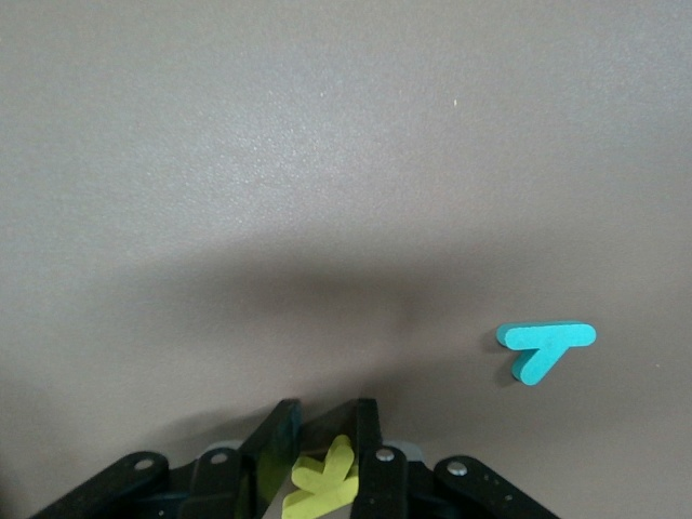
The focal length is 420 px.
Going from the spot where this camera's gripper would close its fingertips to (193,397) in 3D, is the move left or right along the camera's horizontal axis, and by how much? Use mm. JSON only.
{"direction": "left", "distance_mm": 46}

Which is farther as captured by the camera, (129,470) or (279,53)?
(279,53)

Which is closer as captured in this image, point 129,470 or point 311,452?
point 129,470

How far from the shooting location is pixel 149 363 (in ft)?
0.48

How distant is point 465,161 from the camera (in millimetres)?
150

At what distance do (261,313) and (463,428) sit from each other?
8.8 centimetres

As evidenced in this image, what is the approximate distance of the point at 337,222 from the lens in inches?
5.85

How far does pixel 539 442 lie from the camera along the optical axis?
163 millimetres

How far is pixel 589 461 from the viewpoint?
0.17 meters

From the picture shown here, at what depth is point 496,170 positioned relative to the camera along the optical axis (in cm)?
15.2

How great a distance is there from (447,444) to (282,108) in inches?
5.42

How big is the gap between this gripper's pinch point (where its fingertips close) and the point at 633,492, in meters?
0.13

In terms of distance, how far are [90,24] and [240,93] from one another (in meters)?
0.05

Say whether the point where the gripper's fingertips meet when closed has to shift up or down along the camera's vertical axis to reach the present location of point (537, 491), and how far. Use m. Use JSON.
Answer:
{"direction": "down", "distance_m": 0.028}

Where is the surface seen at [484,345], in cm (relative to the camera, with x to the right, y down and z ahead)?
(5.1, 3.1, 15.7)

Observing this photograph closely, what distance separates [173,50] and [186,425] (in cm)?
13.0

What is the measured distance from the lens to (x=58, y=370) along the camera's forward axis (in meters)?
0.14

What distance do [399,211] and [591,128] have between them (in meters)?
0.08

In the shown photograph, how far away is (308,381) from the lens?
153 millimetres

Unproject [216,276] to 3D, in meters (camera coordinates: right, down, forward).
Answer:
(-0.046, 0.004, 0.147)

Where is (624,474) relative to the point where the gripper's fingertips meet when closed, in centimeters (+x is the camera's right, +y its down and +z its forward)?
(12.1, 2.2, 0.3)

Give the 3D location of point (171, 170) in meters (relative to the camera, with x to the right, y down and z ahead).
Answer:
(-0.061, -0.032, 0.142)

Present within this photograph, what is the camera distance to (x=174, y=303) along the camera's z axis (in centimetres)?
14.6

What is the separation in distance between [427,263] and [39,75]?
0.14 metres
